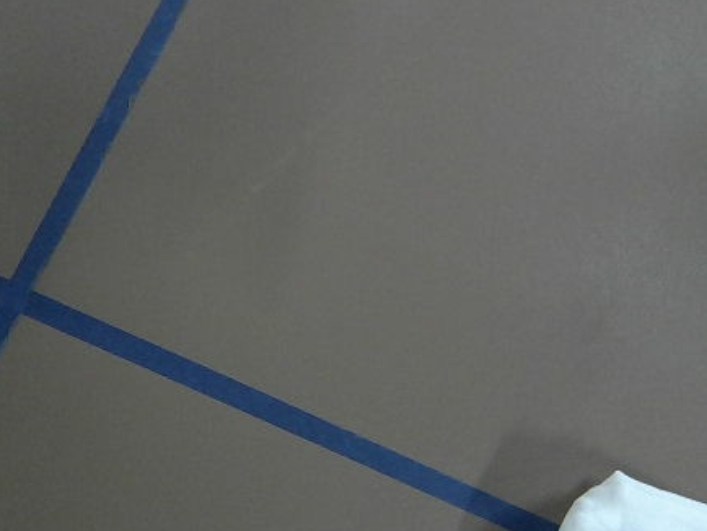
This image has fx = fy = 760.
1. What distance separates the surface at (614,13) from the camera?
14.1 in
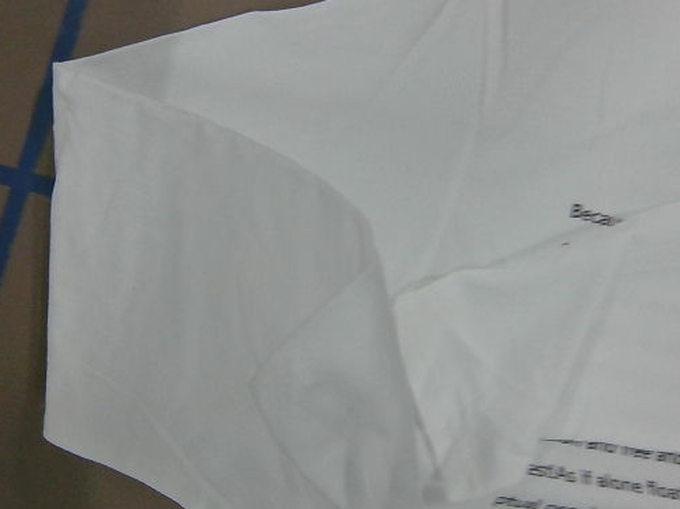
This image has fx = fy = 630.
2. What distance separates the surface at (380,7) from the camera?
13.6 in
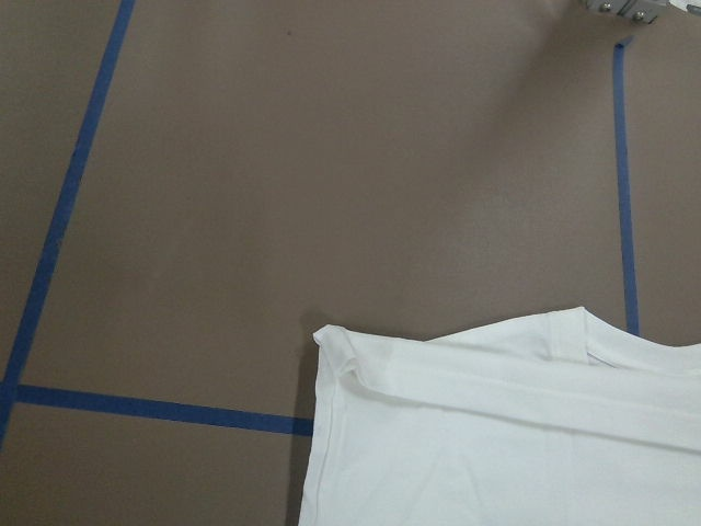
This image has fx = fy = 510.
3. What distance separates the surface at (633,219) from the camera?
15.5 in
